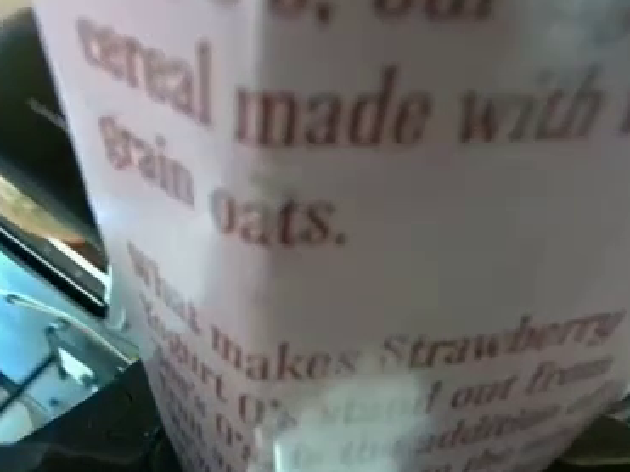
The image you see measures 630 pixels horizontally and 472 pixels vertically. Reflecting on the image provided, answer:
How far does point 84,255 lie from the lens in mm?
386

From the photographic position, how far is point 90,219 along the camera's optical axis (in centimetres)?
34.7

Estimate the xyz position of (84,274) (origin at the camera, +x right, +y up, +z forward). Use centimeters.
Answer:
(-17.6, -2.9, 40.2)

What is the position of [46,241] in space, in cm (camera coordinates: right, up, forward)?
(-20.7, -0.5, 40.4)

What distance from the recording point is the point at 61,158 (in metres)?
0.36

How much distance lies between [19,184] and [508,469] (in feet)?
1.21

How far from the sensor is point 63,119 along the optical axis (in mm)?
374

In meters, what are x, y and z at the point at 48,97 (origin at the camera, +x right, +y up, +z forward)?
(-0.195, 0.101, 0.382)

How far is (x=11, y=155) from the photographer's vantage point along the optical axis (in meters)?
0.35

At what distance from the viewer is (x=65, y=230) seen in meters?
0.37

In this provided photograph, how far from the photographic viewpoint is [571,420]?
0.192 feet

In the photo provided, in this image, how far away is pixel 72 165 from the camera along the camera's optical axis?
14.06 inches

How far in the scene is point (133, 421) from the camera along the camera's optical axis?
0.200 feet
